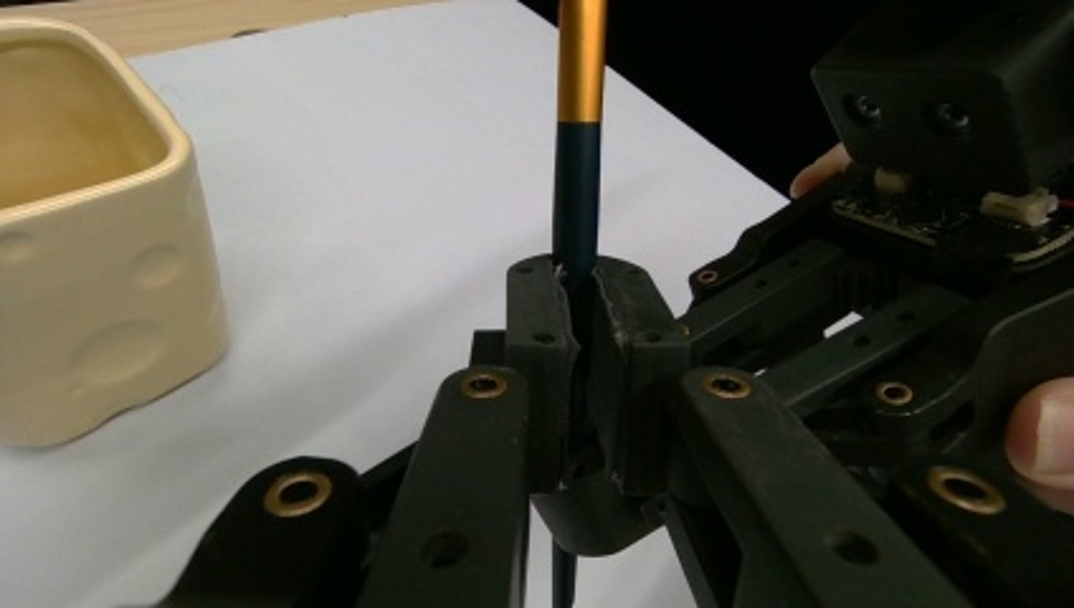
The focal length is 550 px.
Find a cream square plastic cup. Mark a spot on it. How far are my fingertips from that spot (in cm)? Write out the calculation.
Where the fingertips would meet: pixel (585, 313), depth ≈ 11.2 cm
Cream square plastic cup: pixel (112, 323), depth ≈ 16.6 cm
Forward = object depth − fingertip depth = 16.6 − 11.2 = 5.4 cm
Right of the fingertips ≈ -13.9 cm
Down from the fingertips ≈ 0.4 cm
Straight-line distance = √(forward² + right² + down²) = √(5.4² + (-13.9)² + 0.4²) = 14.9 cm
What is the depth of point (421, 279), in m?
0.29
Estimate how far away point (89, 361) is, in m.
0.17
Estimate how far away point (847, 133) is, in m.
0.12
